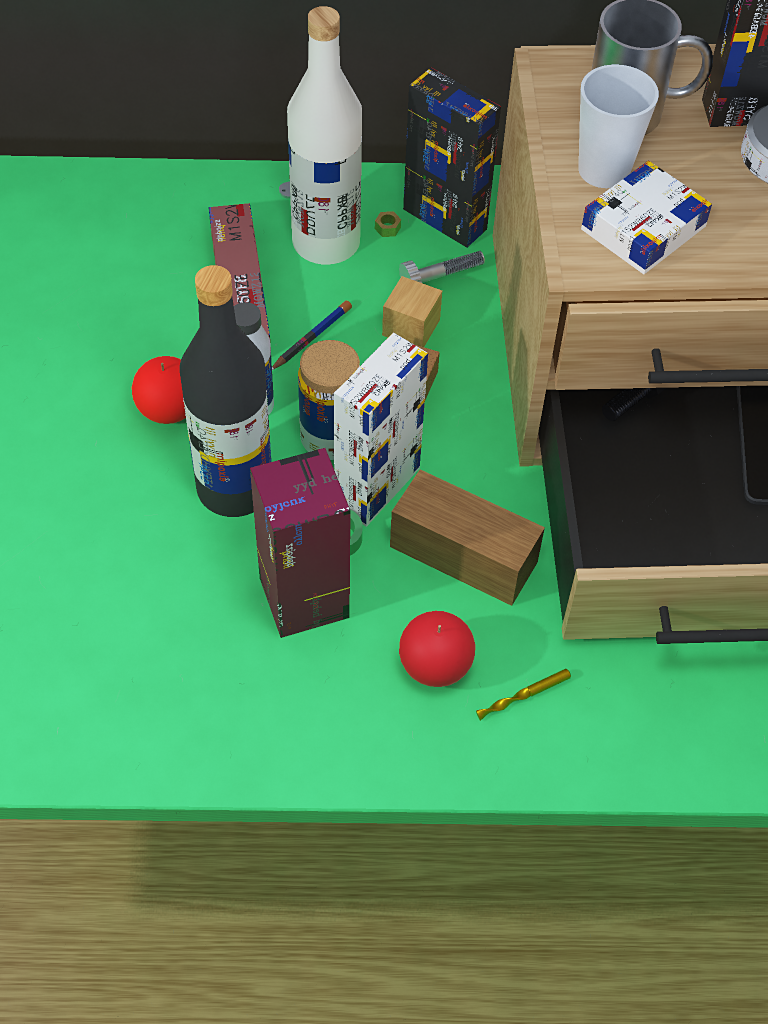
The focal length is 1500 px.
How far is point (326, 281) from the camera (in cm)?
164.6
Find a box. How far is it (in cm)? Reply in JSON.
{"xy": [302, 541], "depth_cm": 127.5}
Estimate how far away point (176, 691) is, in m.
1.368
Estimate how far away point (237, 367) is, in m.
1.306
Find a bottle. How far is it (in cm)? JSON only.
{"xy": [224, 400], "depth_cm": 131.9}
